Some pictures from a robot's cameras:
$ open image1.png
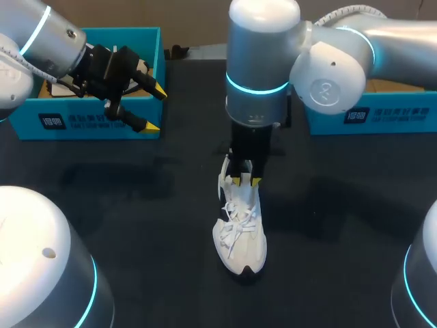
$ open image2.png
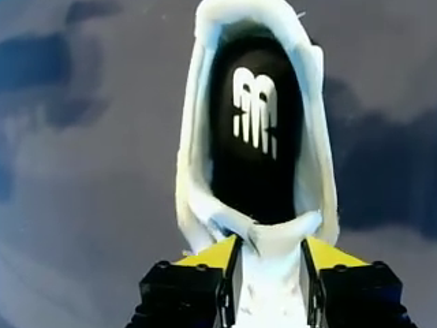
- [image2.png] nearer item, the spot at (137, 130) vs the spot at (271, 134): spot at (271, 134)
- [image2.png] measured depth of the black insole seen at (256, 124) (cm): 18.6
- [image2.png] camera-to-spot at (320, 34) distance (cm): 20.4
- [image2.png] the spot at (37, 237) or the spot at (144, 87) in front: spot at (144, 87)
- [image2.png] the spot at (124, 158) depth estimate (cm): 25.8
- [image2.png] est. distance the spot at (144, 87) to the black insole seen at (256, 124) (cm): 11.6
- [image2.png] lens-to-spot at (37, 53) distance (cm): 26.9
